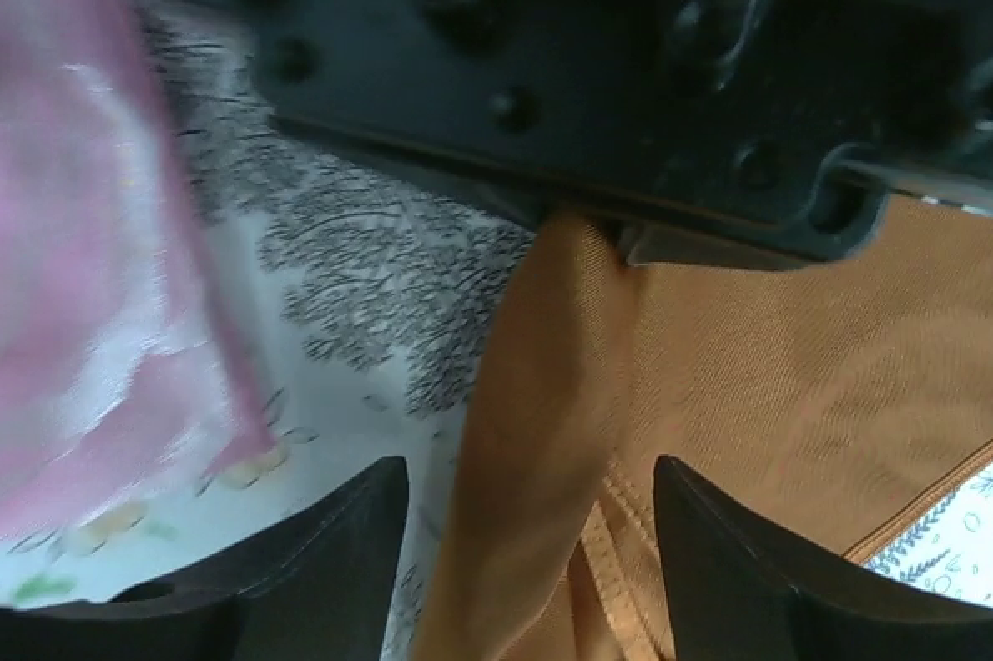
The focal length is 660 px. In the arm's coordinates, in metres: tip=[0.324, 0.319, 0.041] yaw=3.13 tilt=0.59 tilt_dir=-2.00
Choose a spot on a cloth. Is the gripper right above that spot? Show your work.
Cloth: pixel (127, 396)
Where the gripper would land: (528, 472)
Offset right in the picture ≈ -0.080 m
Offset up in the picture ≈ 0.023 m
Picture right, in the arm's axes = (cos(yaw), sin(yaw)) = (cos(3.13), sin(3.13)) = (-1.000, 0.012)
Picture up, in the arm's axes = (-sin(yaw), cos(yaw)) = (-0.012, -1.000)
Move = offset right · picture right + offset up · picture up = -0.080 · (-1.000, 0.012) + 0.023 · (-0.012, -1.000) = (0.080, -0.024) m
New position = tip + move = (0.324, 0.319) + (0.080, -0.024) = (0.404, 0.295) m
Distance to move = √(0.080² + (-0.024)²) = 0.084 m
Lined up (within 0.02 m)? 0.084 ≥ 0.02, so no
